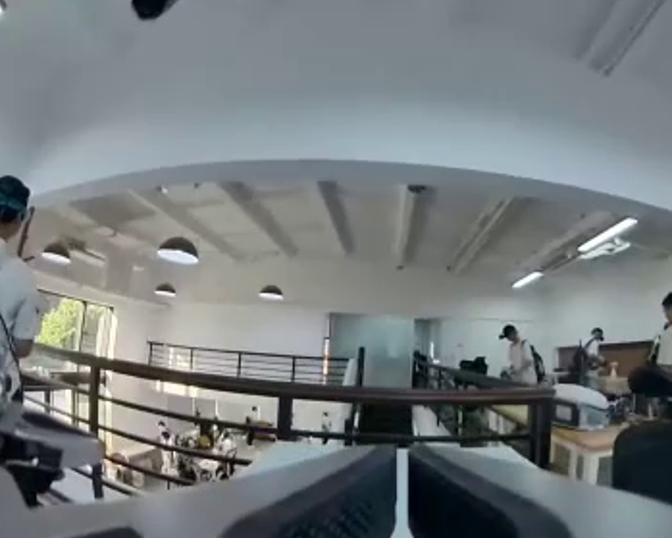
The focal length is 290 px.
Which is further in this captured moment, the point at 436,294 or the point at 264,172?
the point at 436,294

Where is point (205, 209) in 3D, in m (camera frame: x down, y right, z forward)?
(-1.131, -2.473, 5.453)

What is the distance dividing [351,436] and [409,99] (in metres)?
1.873

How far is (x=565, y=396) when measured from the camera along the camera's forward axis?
1.152 meters

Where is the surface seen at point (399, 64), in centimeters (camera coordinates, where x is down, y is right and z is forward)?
(-134.6, 35.4, 169.1)

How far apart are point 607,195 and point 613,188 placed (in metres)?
0.077

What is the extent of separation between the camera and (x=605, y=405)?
3.420 feet

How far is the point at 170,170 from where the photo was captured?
1.735 meters

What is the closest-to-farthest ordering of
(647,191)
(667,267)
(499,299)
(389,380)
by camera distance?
(647,191), (667,267), (499,299), (389,380)

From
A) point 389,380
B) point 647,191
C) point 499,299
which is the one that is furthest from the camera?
point 389,380

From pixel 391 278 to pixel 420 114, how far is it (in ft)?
16.921

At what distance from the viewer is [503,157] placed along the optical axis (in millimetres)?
1405

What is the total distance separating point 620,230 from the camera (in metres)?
2.690

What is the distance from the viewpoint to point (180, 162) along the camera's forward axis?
1697 millimetres

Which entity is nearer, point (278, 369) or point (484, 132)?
point (484, 132)

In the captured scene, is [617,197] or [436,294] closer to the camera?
[617,197]

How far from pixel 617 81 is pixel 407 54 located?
1.767m

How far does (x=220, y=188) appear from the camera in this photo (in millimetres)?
4673

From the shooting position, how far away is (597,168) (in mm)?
1303

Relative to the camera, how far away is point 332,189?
4.887 m

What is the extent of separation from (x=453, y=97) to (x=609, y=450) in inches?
83.26

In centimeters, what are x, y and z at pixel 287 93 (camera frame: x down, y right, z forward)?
(-108.4, -33.0, 172.3)

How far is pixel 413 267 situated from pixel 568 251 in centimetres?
333.9
